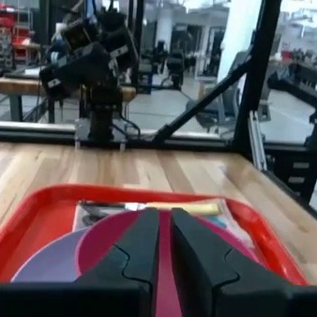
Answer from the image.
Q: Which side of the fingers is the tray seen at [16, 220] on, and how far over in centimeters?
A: Left by 17.1 cm
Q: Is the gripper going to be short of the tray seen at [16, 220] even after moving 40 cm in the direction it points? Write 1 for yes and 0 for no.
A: 0
